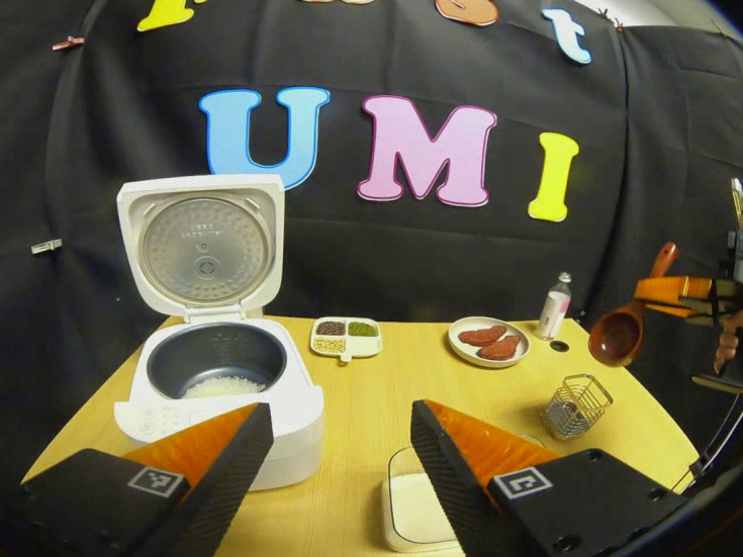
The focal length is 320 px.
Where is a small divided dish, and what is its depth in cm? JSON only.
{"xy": [339, 343], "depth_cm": 69.5}
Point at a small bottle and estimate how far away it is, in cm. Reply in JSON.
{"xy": [559, 295], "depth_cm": 67.6}
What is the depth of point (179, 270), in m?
0.457
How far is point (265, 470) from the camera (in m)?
0.280
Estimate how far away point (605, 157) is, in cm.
73.0
